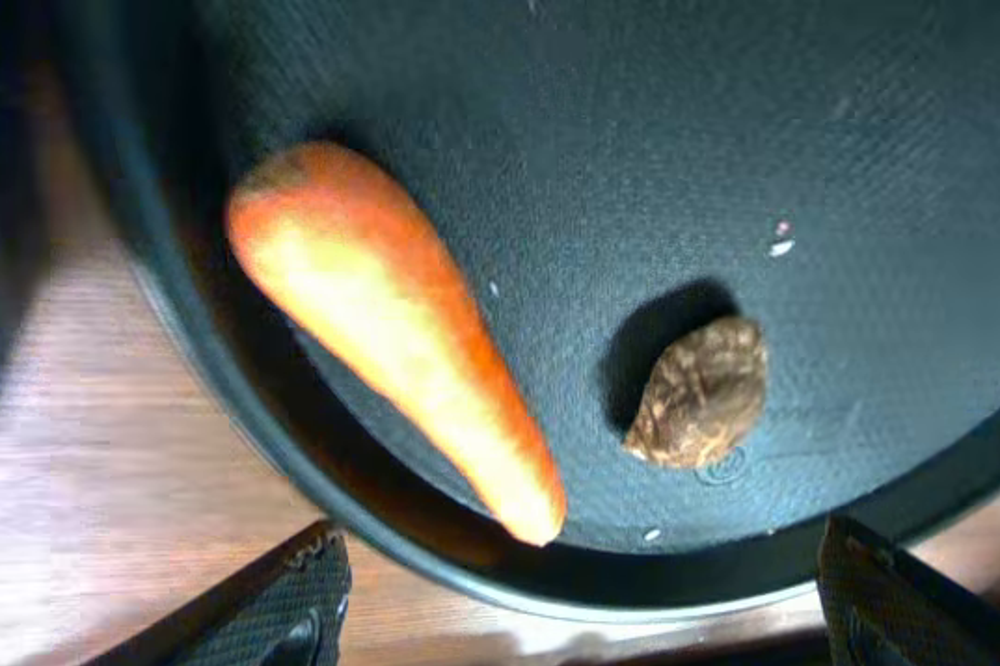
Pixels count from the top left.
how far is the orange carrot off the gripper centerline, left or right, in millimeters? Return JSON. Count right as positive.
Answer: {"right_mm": -38}
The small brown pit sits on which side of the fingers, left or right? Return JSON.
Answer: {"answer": "right"}
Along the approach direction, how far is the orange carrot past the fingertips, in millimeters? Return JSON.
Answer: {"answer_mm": 40}
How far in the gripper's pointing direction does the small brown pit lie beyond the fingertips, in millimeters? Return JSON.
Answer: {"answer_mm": 78}
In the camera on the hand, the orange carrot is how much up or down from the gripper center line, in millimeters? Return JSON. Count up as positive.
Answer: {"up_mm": 20}
